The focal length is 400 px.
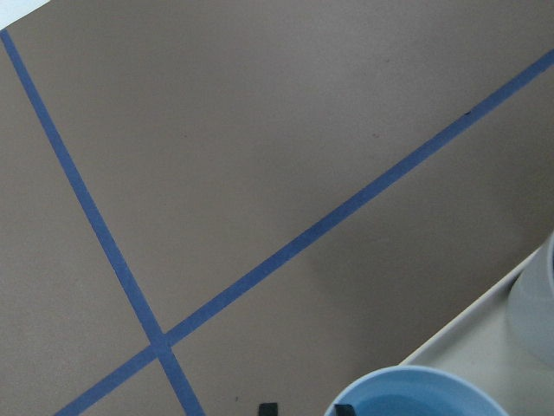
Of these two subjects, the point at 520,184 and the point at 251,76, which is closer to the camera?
the point at 520,184

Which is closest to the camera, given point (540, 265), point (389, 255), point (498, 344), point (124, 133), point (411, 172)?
point (540, 265)

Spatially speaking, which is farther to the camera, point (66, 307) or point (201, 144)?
point (201, 144)

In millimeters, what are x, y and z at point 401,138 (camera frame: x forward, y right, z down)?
(292, 90, -52)

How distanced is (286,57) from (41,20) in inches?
11.24

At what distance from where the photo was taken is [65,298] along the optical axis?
28.8 cm

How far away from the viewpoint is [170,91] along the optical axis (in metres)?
0.35

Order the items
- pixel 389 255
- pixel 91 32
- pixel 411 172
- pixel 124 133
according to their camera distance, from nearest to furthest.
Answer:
1. pixel 389 255
2. pixel 411 172
3. pixel 124 133
4. pixel 91 32

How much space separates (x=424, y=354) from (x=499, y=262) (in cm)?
7.4

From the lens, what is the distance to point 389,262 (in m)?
0.26

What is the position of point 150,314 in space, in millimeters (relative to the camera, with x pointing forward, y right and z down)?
(271, -86, 70)

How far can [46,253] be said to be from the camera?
307mm

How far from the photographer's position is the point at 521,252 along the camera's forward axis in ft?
0.80

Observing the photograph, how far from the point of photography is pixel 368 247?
263 millimetres

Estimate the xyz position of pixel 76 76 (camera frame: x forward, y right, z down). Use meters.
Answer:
(0.383, -0.191, -0.127)

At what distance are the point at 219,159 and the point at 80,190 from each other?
0.386 feet

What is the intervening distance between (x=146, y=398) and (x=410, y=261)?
185 millimetres

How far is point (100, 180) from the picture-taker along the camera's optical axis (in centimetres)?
32.6

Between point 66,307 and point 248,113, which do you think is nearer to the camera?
point 66,307

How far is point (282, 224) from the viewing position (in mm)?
281

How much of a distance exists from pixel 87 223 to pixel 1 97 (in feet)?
0.62

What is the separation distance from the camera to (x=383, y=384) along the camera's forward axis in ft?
0.62

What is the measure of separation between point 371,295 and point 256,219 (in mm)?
94
